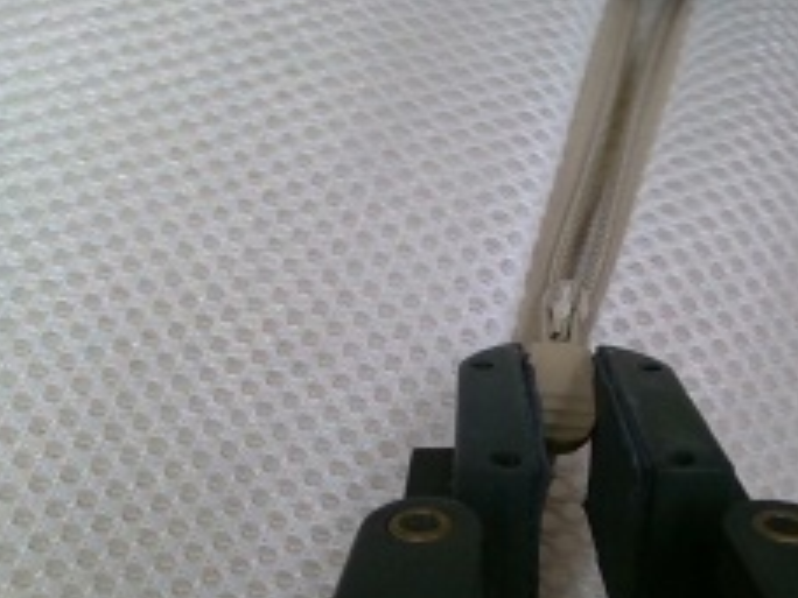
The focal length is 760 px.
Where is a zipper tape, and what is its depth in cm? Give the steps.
Pixel: (624, 138)
Edge pixels: (550, 205), (625, 223)
Apparent size = √((625 - 550)² + (223 - 205)²) = 77 px
Physical size ≈ 1.4 cm
Distance from the camera = focal length × physical size / apparent size = 760 × 1.4 / 77 = 13.8 cm
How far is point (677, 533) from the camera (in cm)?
7.7
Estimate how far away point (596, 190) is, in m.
0.142
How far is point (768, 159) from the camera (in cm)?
15.2
